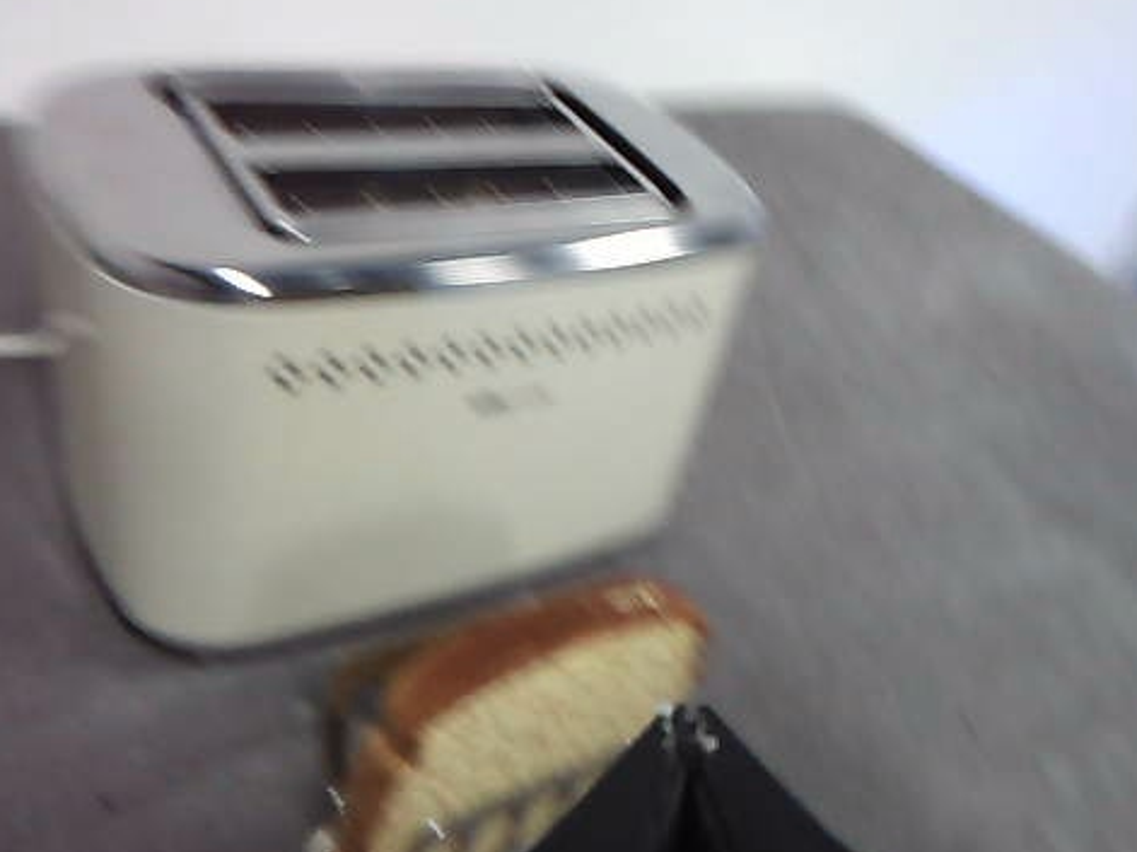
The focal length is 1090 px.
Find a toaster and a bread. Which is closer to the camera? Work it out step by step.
Toaster: pixel (392, 327), depth ≈ 34.4 cm
Bread: pixel (541, 689), depth ≈ 29.9 cm
Depths: 29.9 < 34.4
Closer: bread
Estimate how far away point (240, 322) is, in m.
0.316
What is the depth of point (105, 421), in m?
0.348
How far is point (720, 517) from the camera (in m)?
0.572
